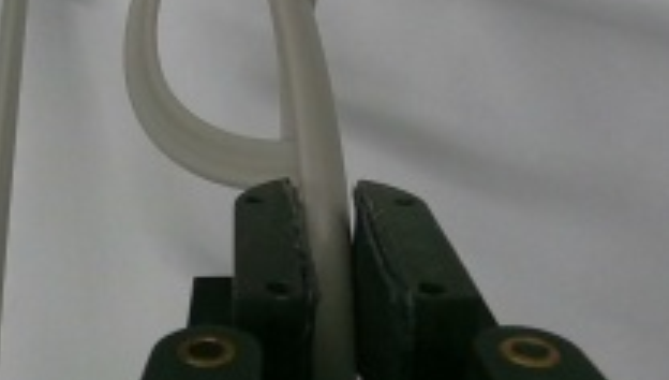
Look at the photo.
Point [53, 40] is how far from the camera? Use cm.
25.1 cm.
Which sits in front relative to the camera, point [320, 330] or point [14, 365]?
Point [320, 330].
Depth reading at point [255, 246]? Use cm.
8.2 cm.
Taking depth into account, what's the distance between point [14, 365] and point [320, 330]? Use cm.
14.3 cm.
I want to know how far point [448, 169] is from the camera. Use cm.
18.6 cm.
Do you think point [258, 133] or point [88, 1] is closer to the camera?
Point [258, 133].
